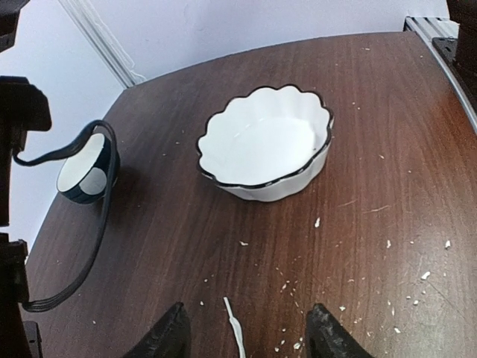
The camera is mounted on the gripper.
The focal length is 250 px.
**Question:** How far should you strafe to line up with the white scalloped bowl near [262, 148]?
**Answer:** Right 1.6 cm.

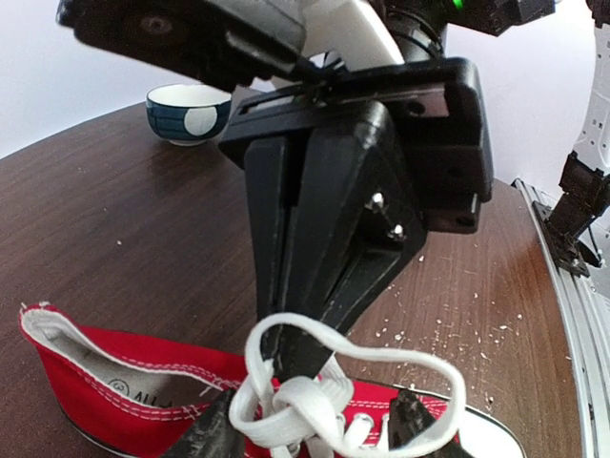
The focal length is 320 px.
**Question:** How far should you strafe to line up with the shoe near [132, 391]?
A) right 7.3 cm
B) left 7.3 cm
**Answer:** B

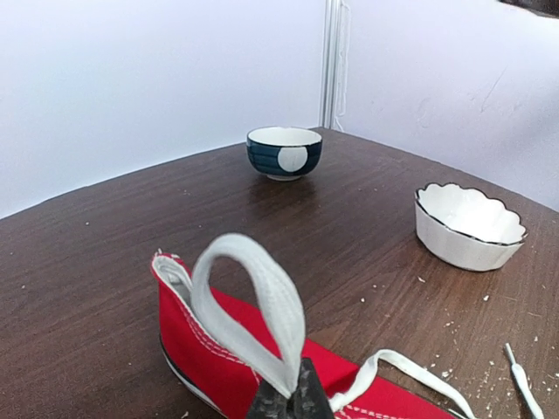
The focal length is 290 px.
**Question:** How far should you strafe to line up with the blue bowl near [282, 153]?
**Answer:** Left 1.0 cm.

